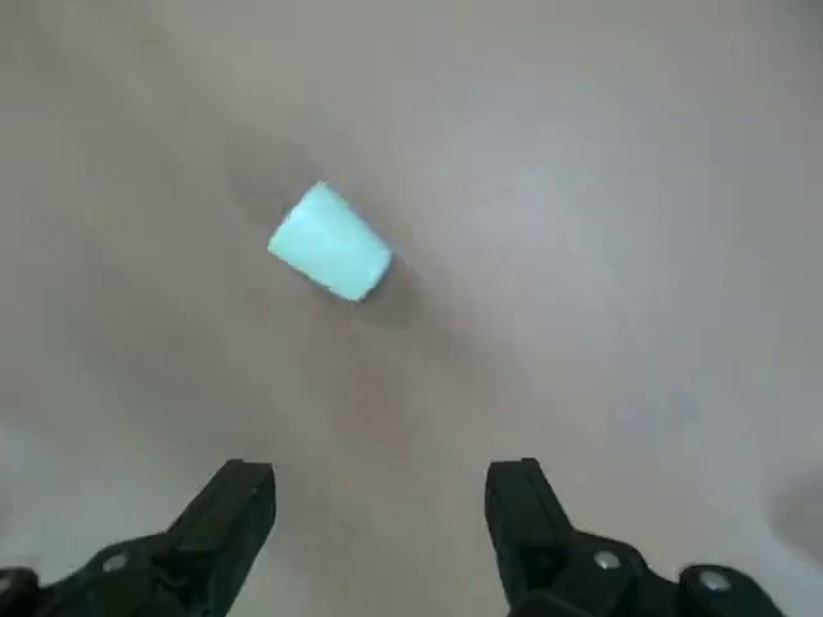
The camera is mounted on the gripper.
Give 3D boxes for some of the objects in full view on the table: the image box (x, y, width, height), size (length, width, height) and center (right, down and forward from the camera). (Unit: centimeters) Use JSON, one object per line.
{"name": "light blue cup", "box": [267, 183, 125, 118], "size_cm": [8.4, 6.7, 6.8], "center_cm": [-5.8, -5.2, 41.7]}

